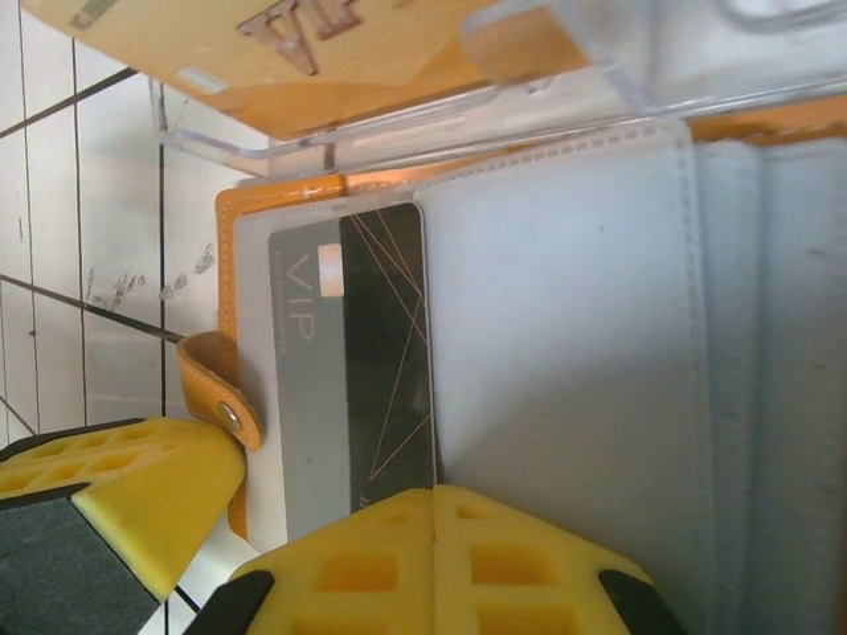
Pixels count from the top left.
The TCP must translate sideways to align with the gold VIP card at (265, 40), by 29 mm left.
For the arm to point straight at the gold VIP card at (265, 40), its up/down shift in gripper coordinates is 76 mm up.
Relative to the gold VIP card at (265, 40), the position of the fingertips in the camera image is lower.
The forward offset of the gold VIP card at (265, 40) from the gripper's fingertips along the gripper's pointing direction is 32 mm.
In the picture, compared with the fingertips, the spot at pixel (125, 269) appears higher.
